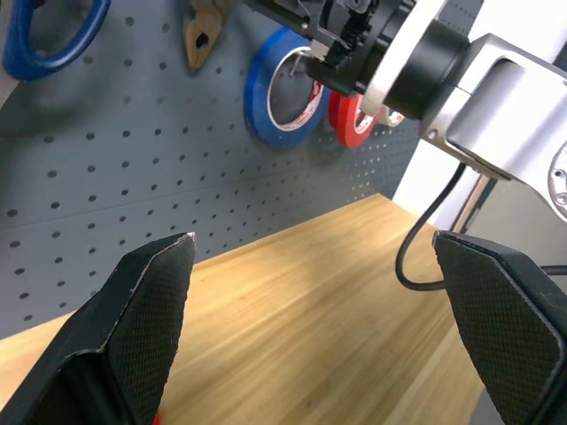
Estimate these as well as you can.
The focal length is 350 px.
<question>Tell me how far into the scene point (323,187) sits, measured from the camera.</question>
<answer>48.7 cm</answer>
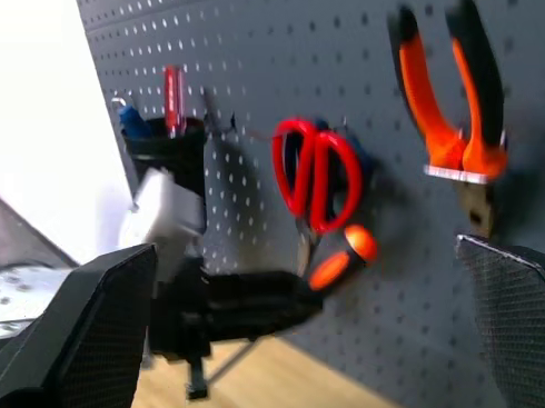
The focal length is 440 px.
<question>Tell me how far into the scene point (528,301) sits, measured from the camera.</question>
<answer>7.7 cm</answer>
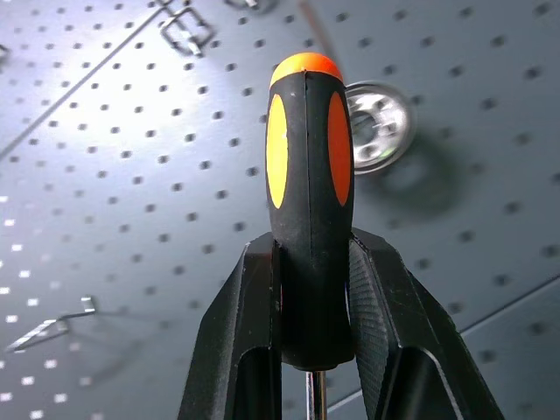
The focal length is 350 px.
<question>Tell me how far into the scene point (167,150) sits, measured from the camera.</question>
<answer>23.8 cm</answer>
